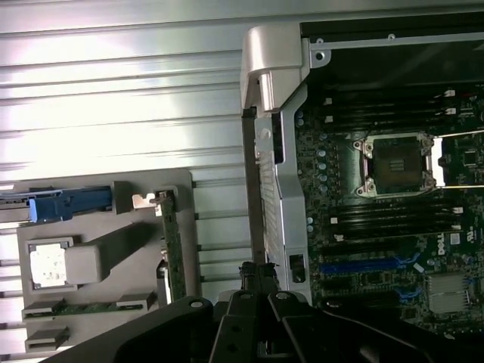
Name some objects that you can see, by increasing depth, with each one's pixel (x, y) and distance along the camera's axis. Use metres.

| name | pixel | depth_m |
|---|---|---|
| gray plastic block | [44, 340] | 0.340 |
| gray plastic block | [122, 191] | 0.341 |
| gray plastic block | [38, 307] | 0.342 |
| gray plastic block | [146, 300] | 0.347 |
| silver CPU chip | [47, 259] | 0.348 |
| green computer motherboard | [391, 179] | 0.353 |

